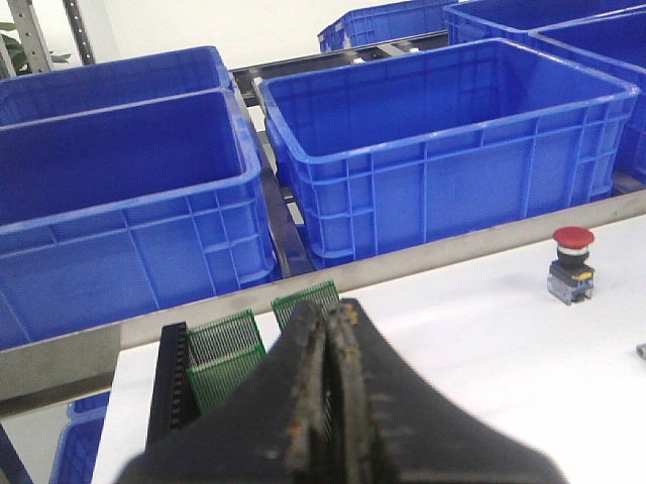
Query: Along the viewing direction, how far away is the point at [293, 220]?
(1) 1027 mm (2) 696 mm
Result: (2) 696 mm
Query: Which is closest to the camera between the rack at [174, 383] and the point at [112, 445]?
(1) the rack at [174, 383] (2) the point at [112, 445]
Result: (1) the rack at [174, 383]
Query: farther from camera: the point at [584, 253] or the point at [55, 190]?
(1) the point at [55, 190] (2) the point at [584, 253]
Result: (1) the point at [55, 190]
Query: Could you estimate how far the point at [347, 293] is from the camera?
(1) 372 mm (2) 606 mm (3) 986 mm (4) 1605 mm
Result: (2) 606 mm
